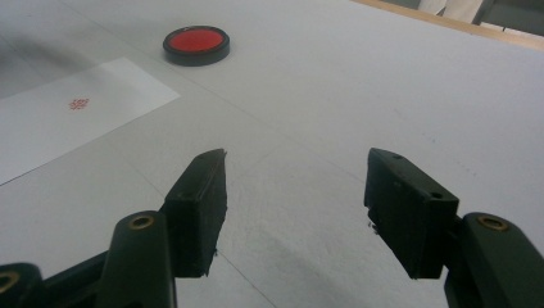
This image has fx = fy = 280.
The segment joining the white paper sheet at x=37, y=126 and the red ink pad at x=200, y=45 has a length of 156 mm.
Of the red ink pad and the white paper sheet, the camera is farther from the red ink pad.
